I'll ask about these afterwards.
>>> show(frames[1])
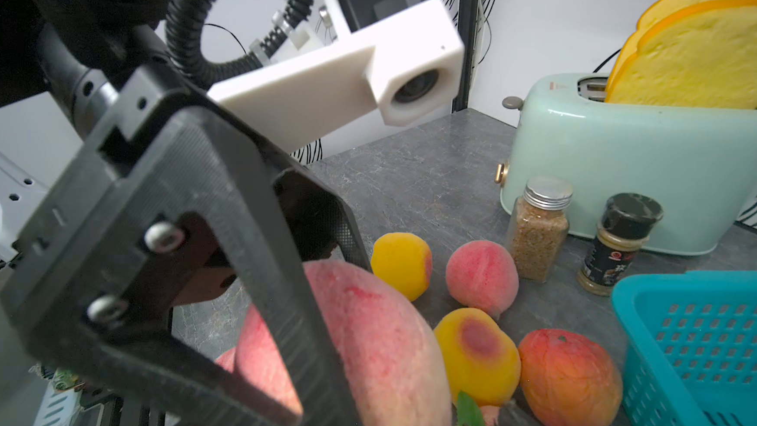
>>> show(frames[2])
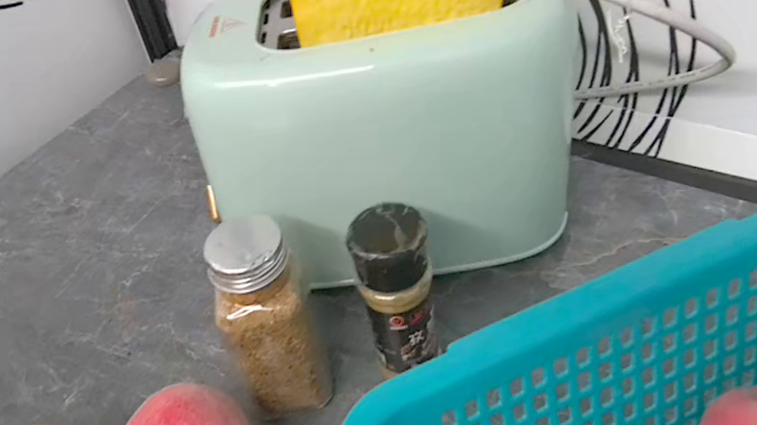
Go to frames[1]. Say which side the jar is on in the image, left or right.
Right.
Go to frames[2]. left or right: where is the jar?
Left.
